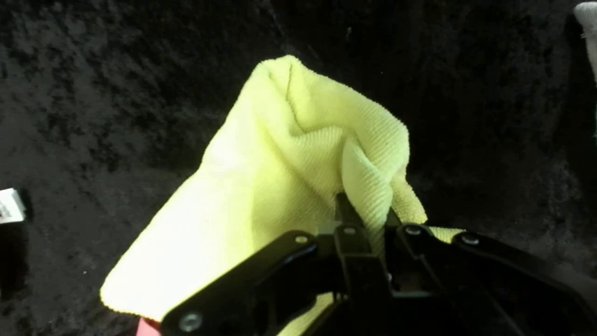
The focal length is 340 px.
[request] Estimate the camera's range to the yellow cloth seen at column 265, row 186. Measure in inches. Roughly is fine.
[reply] Maybe 7 in.
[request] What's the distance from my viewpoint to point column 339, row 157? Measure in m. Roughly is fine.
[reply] It's 0.17 m away.
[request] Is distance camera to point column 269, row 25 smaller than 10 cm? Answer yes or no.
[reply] No.
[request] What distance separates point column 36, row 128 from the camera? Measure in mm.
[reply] I'd say 203 mm.
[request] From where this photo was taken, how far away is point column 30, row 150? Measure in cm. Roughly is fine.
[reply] It's about 20 cm away.
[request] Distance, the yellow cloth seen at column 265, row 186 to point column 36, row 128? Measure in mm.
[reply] I'd say 144 mm.
